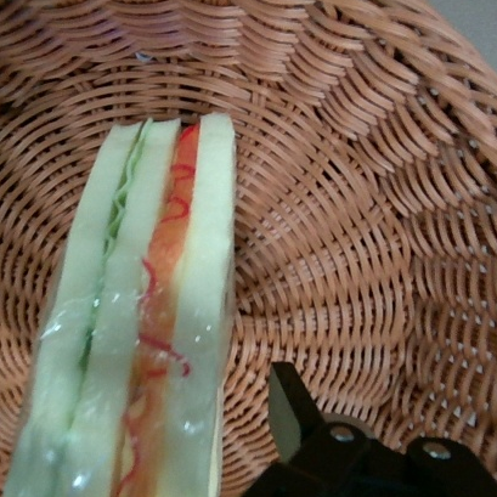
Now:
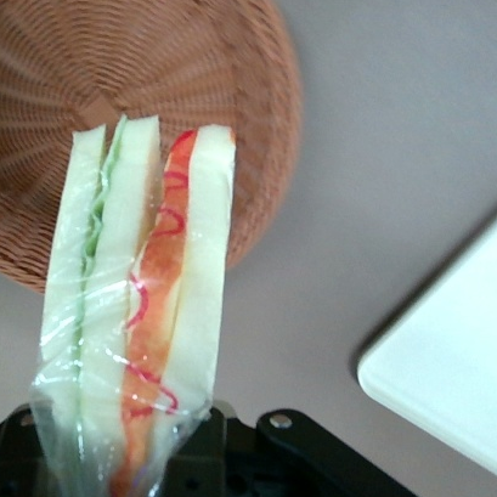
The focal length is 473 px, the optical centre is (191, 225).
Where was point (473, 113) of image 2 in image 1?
out of view
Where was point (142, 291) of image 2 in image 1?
moved
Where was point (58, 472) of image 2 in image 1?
on the gripper
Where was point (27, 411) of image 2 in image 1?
on the gripper
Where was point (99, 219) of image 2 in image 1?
moved
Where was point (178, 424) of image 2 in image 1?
moved
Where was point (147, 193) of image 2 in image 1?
moved
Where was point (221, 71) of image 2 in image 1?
[390, 333]
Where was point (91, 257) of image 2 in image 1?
moved
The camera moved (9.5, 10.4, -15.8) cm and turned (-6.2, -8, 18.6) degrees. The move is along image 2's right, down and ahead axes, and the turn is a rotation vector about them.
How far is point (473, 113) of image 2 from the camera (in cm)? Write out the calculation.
Same point in image 1: out of view, so can't triangulate
Depth by eye ≈ 34.9 cm
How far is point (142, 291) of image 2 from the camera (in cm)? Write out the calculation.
Same point in image 1: it moved, so can't triangulate
Depth by eye ≈ 12.6 cm
